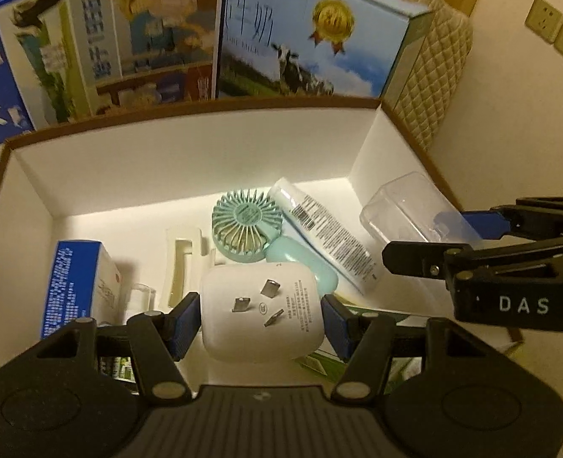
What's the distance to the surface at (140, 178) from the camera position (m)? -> around 0.26 m
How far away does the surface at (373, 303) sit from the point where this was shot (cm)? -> around 29 cm
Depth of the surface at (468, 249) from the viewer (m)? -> around 0.13 m
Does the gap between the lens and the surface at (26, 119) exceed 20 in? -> no
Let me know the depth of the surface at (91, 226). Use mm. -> around 273 mm
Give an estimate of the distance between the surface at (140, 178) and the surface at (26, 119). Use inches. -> around 5 in
